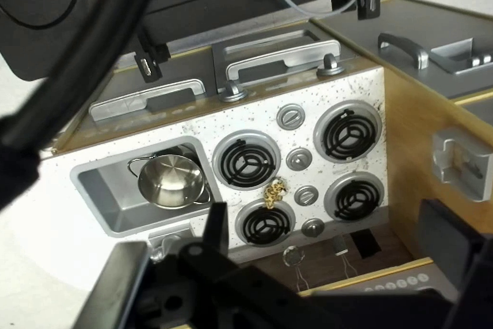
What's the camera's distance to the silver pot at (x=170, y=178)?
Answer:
Approx. 68.7 cm.
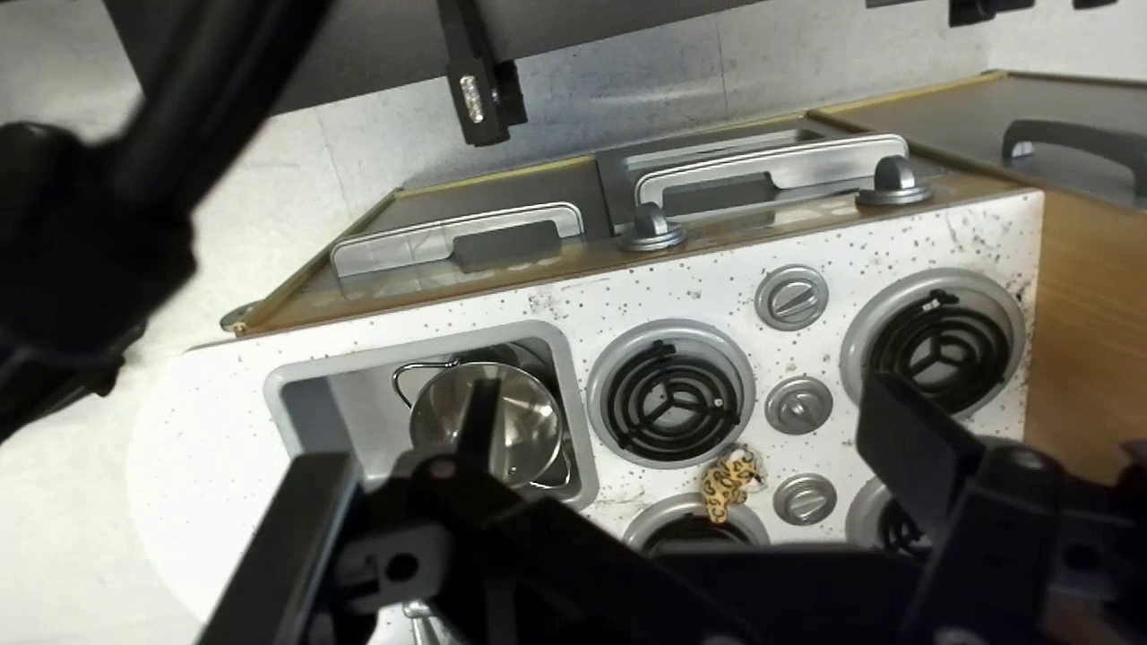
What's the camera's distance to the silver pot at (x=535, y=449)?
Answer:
Approx. 12.8 cm.
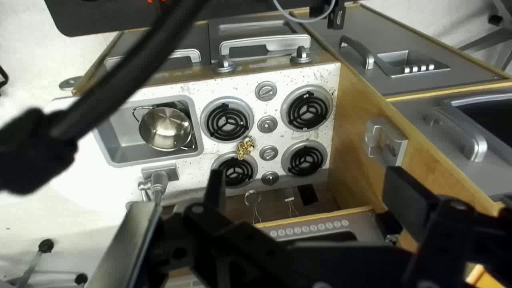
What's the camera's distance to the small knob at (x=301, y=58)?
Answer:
Approx. 66.9 cm.
